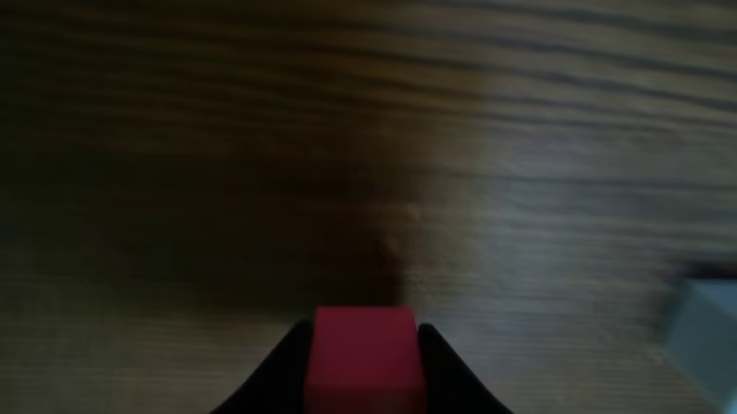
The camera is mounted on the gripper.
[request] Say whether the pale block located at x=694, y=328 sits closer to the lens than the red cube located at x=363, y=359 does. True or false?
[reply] false
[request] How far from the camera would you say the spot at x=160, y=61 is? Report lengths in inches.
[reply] 3.2 in
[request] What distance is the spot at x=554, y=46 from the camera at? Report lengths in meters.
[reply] 0.083 m
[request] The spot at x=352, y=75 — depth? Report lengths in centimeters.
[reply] 8.5 cm
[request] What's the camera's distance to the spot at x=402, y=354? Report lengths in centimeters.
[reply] 8.1 cm
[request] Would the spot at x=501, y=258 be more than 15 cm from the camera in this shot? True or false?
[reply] false
